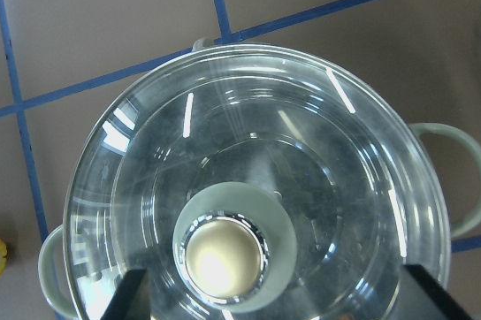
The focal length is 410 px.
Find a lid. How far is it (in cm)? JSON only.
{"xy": [240, 243], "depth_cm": 20.3}
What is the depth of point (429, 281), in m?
0.130
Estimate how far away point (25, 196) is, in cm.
44.3
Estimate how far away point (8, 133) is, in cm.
45.3
